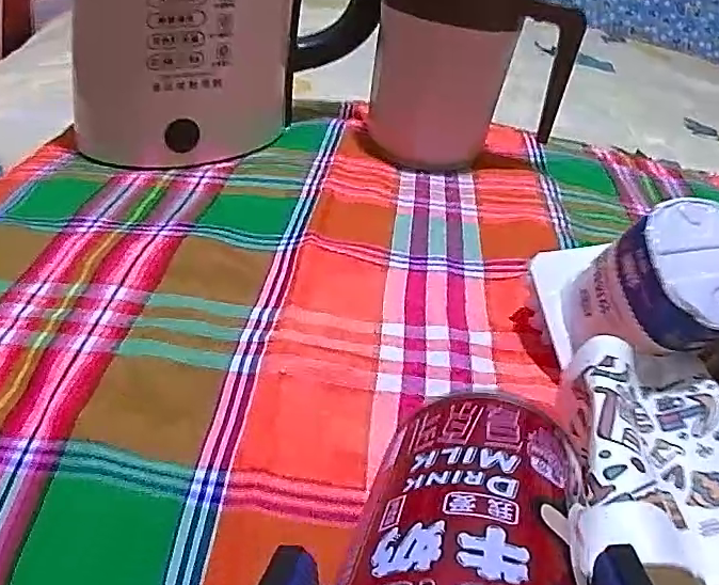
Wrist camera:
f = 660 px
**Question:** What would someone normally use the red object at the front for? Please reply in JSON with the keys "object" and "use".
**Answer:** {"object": "red can", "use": "holding a milk drink"}

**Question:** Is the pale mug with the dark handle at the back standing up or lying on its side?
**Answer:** It is standing upright on the cloth.

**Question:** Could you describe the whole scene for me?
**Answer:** A brightly coloured plaid cloth in orange, green, brown and pink covers the surface, with two pale, dark-handled vessels standing at the back. A red can with white lettering is in the foreground, and to its right are a white-topped container with a dark blue band and a white item covered in a small printed pattern. Dark gripper tips show at the bottom edge.

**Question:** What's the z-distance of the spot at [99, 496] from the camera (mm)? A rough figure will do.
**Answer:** 165 mm

